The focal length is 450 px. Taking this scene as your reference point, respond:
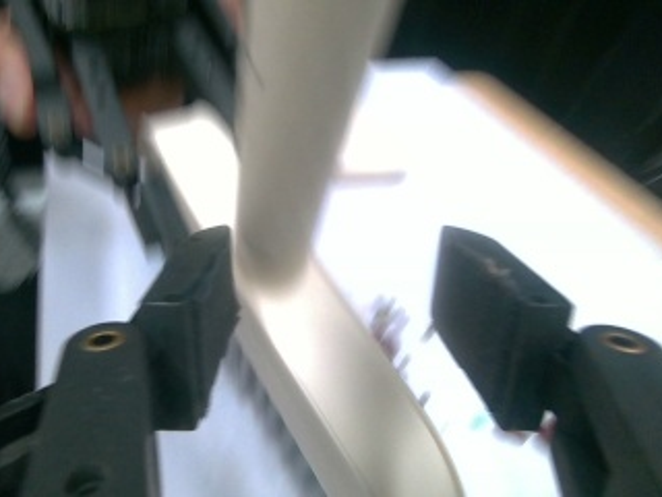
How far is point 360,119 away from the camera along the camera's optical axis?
19.20 inches

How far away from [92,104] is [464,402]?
243 mm

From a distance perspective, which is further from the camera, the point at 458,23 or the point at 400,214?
the point at 458,23

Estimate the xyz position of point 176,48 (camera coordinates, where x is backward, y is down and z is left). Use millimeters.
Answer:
(-169, -77, 60)

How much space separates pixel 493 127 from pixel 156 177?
473mm

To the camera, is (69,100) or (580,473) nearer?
(580,473)

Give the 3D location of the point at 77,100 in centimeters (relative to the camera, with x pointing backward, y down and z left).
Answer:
(-14.9, -5.1, 8.8)

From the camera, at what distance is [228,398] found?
0.241m

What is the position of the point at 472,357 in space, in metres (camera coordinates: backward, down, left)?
(-0.089, 0.021, -0.027)

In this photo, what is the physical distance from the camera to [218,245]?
0.086 m

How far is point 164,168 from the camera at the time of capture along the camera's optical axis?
0.147 m

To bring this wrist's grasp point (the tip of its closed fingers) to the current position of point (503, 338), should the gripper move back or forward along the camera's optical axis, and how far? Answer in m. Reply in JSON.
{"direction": "back", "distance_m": 0.034}

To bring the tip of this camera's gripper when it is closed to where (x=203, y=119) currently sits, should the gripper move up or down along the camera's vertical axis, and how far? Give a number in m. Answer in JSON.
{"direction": "up", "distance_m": 0.055}

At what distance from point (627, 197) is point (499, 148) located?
143 mm

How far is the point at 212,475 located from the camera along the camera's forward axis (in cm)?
21.2

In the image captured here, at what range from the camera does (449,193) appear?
0.422 m

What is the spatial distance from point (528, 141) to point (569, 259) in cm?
19.5

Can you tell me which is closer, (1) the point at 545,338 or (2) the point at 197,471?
(1) the point at 545,338

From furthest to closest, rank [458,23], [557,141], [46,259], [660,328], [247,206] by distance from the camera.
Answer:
[458,23] > [557,141] > [660,328] > [46,259] > [247,206]

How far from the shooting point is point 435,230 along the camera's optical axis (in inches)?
14.89

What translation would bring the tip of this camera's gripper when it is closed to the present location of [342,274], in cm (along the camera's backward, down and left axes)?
(-21.1, 1.2, -0.7)

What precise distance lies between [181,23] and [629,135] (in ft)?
6.228

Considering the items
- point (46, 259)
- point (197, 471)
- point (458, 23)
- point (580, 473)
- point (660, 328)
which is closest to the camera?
point (580, 473)

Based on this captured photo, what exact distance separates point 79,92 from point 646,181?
2105mm

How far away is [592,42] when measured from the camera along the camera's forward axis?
141.0 cm

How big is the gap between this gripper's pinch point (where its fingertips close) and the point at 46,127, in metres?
0.105

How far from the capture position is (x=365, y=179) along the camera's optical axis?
411 mm
